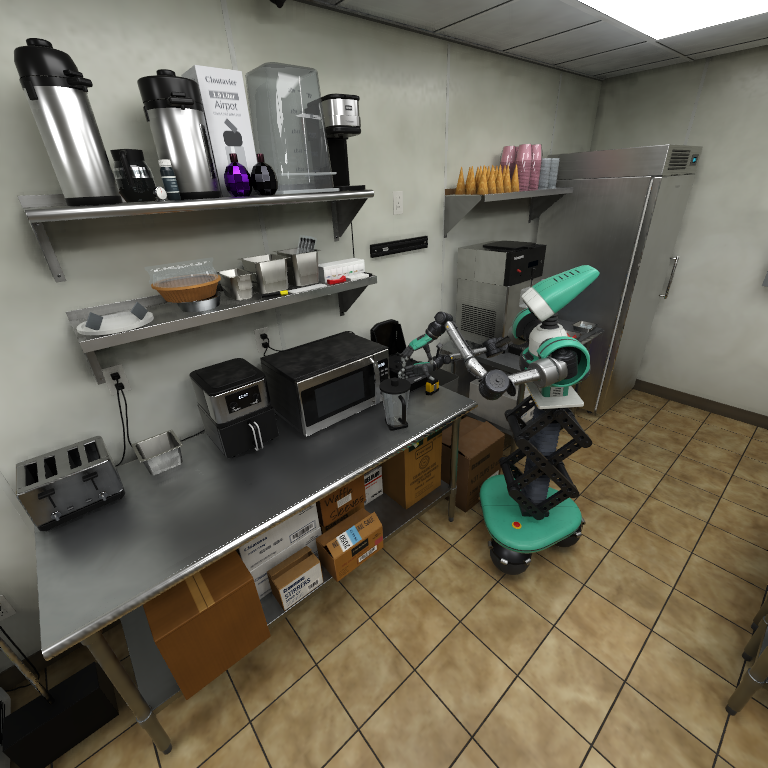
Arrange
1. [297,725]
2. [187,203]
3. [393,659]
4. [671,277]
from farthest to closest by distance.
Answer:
1. [671,277]
2. [393,659]
3. [297,725]
4. [187,203]

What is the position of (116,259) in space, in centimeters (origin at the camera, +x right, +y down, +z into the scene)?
(-98.8, -46.0, 142.3)

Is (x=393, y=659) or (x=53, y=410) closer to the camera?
(x=53, y=410)

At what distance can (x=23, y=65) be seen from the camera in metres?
0.967

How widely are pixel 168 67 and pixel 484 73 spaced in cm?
180.5

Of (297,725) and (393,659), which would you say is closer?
(297,725)

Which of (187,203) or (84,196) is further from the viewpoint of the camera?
(187,203)

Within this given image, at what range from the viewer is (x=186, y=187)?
1276mm

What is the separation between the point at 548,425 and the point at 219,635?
5.163 feet

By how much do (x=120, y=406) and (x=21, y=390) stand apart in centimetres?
29.8

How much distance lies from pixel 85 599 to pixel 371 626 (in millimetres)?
1200

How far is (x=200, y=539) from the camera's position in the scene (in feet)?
4.185

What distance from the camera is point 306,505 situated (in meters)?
1.413

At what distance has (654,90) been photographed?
9.511 ft

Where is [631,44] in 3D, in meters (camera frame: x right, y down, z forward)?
(1.479, -2.029, 2.301)

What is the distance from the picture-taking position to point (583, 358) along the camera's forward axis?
1492 millimetres

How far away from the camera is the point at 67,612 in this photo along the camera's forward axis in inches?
42.13

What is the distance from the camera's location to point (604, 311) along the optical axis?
9.743 ft

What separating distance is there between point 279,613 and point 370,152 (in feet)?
7.241

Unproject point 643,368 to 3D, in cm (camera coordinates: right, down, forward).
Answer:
(242.2, -14.5, 359.3)

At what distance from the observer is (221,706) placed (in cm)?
156.8

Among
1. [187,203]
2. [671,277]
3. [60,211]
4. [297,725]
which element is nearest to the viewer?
[60,211]

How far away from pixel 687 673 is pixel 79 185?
2.808 metres
